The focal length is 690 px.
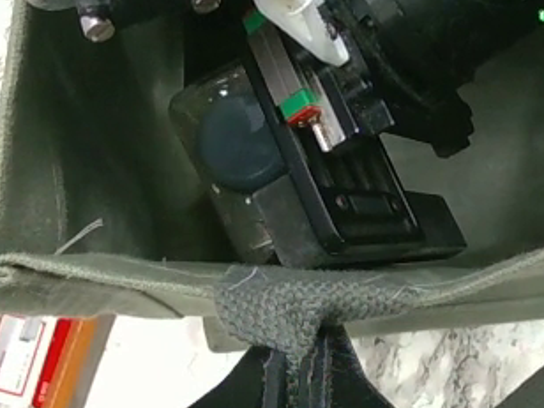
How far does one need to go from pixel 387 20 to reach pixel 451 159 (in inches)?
10.06

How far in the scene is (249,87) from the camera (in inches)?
6.91

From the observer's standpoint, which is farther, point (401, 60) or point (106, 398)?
point (106, 398)

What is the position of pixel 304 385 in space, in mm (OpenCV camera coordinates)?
(5, 27, 103)

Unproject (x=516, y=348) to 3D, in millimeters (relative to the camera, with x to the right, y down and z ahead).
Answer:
(141, 83, 384)

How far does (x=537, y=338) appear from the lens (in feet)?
1.26

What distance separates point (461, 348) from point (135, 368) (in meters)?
0.19

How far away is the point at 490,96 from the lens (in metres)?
0.42

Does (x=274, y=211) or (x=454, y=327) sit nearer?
(x=274, y=211)

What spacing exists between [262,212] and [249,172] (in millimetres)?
11

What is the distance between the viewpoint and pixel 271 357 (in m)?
0.12

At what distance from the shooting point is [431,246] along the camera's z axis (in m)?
0.20

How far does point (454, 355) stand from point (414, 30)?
25.9 cm

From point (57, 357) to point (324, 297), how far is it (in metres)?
0.30

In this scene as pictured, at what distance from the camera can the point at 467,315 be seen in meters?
0.39

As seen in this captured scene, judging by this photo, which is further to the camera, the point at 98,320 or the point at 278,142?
the point at 98,320

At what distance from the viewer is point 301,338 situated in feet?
0.42

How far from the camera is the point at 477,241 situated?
40.0 centimetres

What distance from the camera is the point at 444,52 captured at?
0.590 ft

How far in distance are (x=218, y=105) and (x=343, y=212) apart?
0.04 meters

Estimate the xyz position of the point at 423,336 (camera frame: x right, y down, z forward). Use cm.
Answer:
(8.8, 7.7, 39.3)
